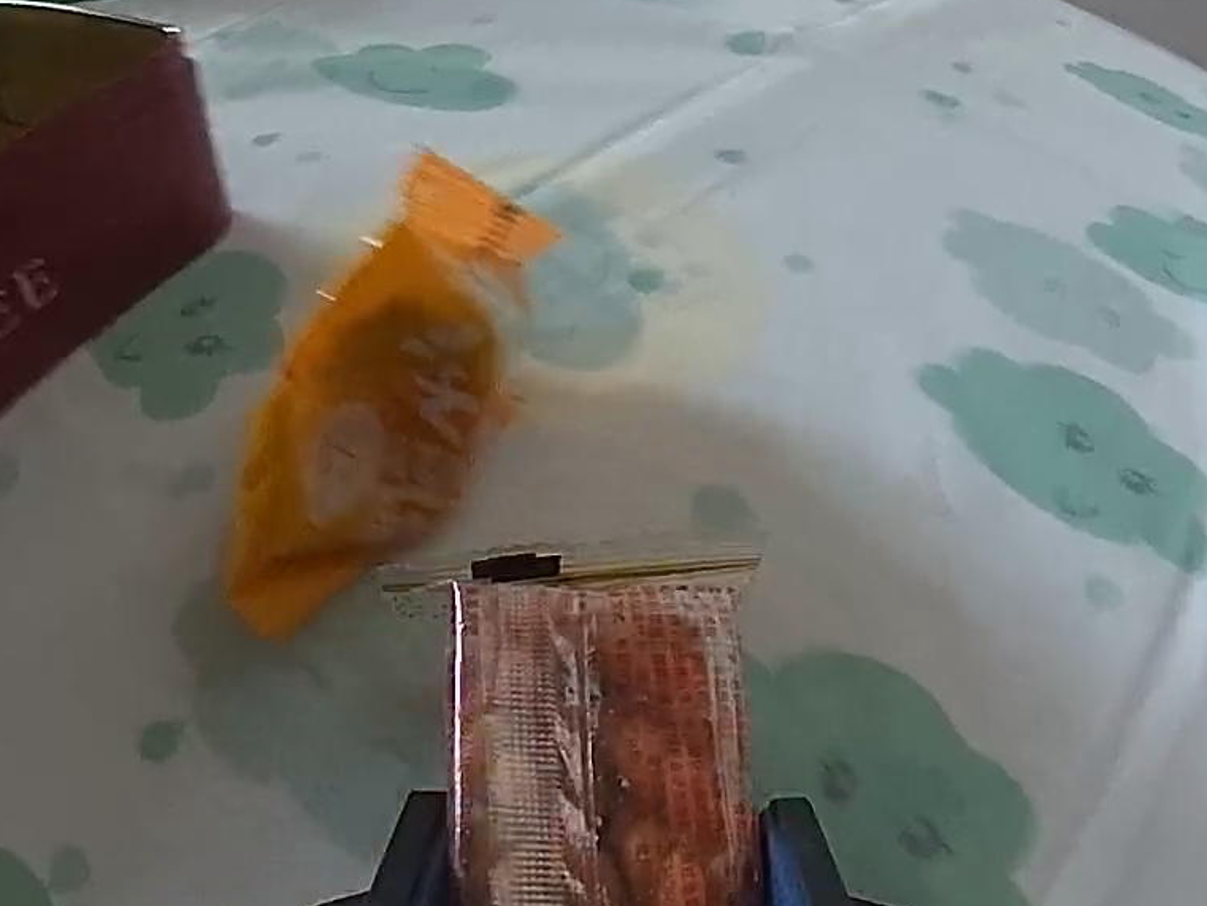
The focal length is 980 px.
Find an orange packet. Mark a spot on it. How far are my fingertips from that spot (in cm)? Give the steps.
Where the fingertips would meet: at (612, 838), depth ≈ 12.9 cm
Orange packet: at (365, 435), depth ≈ 13.8 cm
Ahead = object depth - fingertip depth = 13.8 - 12.9 = 0.9 cm
Right of the fingertips ≈ -3.6 cm
Down from the fingertips ≈ -5.6 cm
Total distance = √(ahead² + right² + down²) = √(0.9² + (-3.6)² + (-5.6)²) = 6.7 cm
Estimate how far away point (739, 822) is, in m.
0.11
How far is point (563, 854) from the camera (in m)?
0.10
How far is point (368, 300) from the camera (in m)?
0.13
